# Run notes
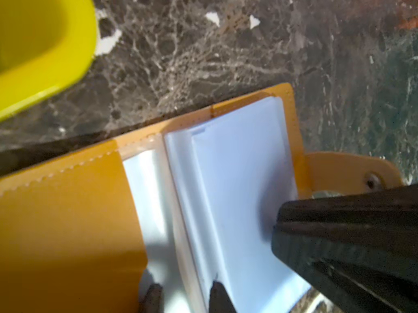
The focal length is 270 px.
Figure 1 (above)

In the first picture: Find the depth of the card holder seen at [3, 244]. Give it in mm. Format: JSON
{"answer_mm": 66}
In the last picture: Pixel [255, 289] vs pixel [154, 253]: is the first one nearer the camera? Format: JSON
{"answer": false}
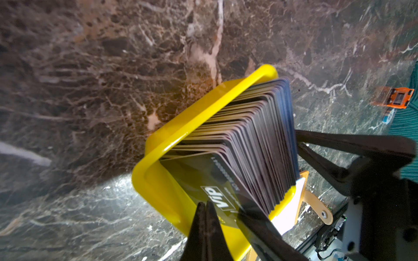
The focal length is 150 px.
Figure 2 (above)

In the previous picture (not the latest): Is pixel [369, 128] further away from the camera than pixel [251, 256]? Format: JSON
{"answer": true}
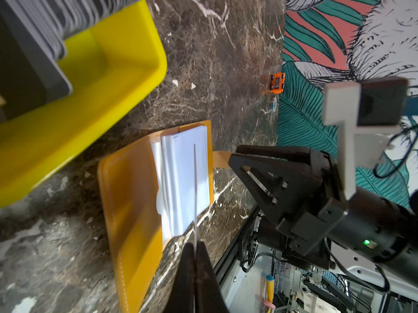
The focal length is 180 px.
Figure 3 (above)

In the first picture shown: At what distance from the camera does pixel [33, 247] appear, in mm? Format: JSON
{"answer_mm": 71}
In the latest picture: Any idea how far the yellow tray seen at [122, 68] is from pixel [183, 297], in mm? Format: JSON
{"answer_mm": 111}
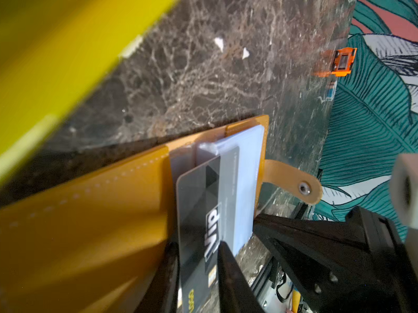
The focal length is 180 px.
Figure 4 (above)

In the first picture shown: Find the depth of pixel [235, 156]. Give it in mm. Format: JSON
{"answer_mm": 118}
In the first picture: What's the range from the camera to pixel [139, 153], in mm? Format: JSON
{"answer_mm": 93}
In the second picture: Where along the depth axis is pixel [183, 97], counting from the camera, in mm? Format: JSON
{"answer_mm": 106}
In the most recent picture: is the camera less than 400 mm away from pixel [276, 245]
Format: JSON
{"answer": true}
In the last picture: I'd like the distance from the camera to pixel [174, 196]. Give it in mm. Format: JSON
{"answer_mm": 81}
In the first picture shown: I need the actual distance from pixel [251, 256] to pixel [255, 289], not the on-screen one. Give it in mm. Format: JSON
{"answer_mm": 15}
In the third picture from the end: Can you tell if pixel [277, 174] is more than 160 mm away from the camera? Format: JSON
{"answer": false}
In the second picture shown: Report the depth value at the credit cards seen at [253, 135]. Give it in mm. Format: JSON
{"answer_mm": 80}
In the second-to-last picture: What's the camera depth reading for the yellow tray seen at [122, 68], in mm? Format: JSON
{"answer_mm": 100}
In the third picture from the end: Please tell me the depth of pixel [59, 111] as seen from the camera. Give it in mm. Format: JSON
{"answer_mm": 76}
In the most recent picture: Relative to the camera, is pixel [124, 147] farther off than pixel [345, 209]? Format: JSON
{"answer": false}
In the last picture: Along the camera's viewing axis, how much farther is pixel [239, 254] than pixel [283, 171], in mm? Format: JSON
{"answer_mm": 33}
